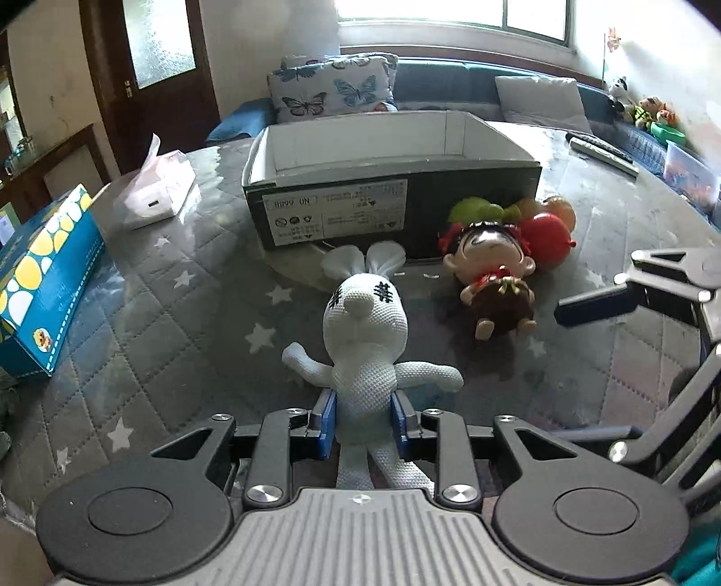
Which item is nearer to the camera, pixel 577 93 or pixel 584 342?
pixel 584 342

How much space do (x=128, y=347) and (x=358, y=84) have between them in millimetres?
1592

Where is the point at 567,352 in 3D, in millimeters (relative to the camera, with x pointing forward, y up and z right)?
(203, -26, 143)

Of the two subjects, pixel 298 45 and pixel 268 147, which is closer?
pixel 268 147

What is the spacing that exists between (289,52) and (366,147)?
1854mm

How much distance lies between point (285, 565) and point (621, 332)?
0.275 meters

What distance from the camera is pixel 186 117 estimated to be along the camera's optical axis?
5.959ft

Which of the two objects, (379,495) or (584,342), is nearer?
(379,495)

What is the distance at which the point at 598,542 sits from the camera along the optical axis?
0.039 meters

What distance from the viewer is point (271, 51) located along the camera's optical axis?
5.017ft

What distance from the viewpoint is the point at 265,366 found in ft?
0.690

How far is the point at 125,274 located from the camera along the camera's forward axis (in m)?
0.296

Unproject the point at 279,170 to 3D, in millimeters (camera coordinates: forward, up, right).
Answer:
(404, 193, -110)

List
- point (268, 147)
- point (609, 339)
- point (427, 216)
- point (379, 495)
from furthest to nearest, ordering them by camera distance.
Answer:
point (268, 147), point (427, 216), point (609, 339), point (379, 495)

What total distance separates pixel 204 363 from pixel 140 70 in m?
2.686

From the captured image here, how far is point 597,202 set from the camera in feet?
1.150

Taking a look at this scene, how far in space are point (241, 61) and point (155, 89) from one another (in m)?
0.711

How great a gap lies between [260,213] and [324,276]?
7.6 cm

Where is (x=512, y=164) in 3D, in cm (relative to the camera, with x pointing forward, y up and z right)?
(26.0, 13.7, 13.5)

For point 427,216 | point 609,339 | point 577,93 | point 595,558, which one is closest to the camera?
point 595,558

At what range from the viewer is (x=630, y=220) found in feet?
1.060

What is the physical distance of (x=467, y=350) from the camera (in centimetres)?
21.1

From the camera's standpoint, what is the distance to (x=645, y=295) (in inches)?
5.70
